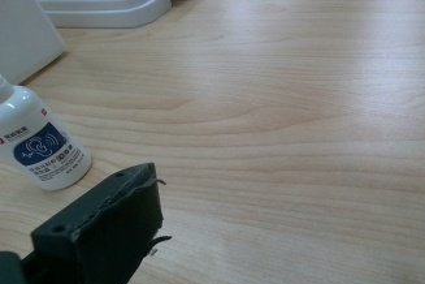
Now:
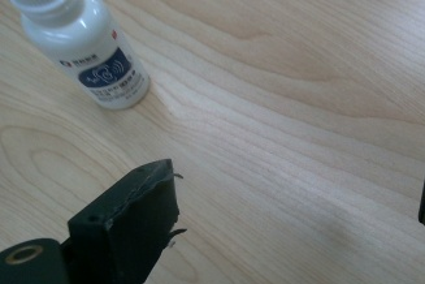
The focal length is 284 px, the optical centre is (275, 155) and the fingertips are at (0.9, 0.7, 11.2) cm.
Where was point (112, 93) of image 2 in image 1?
[51, 167]
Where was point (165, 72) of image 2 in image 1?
[106, 149]
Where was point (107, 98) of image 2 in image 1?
[47, 175]
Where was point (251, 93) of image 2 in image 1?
[183, 141]
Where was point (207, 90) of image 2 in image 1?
[144, 151]
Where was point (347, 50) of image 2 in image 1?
[260, 89]
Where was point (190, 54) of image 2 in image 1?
[127, 131]
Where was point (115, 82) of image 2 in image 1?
[51, 155]
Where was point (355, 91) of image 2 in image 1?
[273, 112]
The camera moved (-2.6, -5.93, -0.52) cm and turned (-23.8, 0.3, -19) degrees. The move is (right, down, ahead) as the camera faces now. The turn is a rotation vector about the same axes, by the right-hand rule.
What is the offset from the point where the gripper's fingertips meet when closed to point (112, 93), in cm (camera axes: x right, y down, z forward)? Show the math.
Same point in image 1: (51, 167)
Lens distortion: small
Without the rotation = (51, 167) rotated by (23.8, -0.3, 19) degrees = (49, -43)
Disparity in y = -43 - 93 = -136 px
Pixels from centre = -43 - 155 = -198 px
Depth = (focal length * move down - pixels from centre * move ahead) / disparity = (284 * (-5.93) - (-198) * (-0.52)) / (-136) = (-1684.12 - 102.96) / (-136) = -1787.08 / (-136) = 13.1 cm
Right of the camera = (x - centre x) * depth / focal length = (112 - 275) * 13.1 / 284 = -7.5 cm
Down from the camera = (y - centre y) * depth / focal length = (93 - 155) * 13.1 / 284 = -2.9 cm
From the fingertips = (right, down, depth) - fingertips = (-7.5, -2.9, 13.1) - (0.9, 0.7, 11.2) = (-8.4, -3.6, 1.9) cm
Is that point where the fingertips would close? no
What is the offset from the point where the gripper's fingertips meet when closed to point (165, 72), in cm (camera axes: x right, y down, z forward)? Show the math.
Same point in image 1: (106, 149)
Lens distortion: small
Without the rotation = (106, 149) rotated by (23.8, -0.3, 19) degrees = (113, -43)
Disparity in y = -43 - 72 = -115 px
Pixels from centre = -43 - 155 = -198 px
Depth = (focal length * move down - pixels from centre * move ahead) / disparity = (284 * (-5.93) - (-198) * (-0.52)) / (-115) = (-1684.12 - 102.96) / (-115) = -1787.08 / (-115) = 15.5 cm
Right of the camera = (x - centre x) * depth / focal length = (165 - 275) * 15.5 / 284 = -6.0 cm
Down from the camera = (y - centre y) * depth / focal length = (72 - 155) * 15.5 / 284 = -4.5 cm
From the fingertips = (right, down, depth) - fingertips = (-6.0, -4.5, 15.5) - (0.9, 0.7, 11.2) = (-6.9, -5.2, 4.3) cm
Is that point where the fingertips would close? no
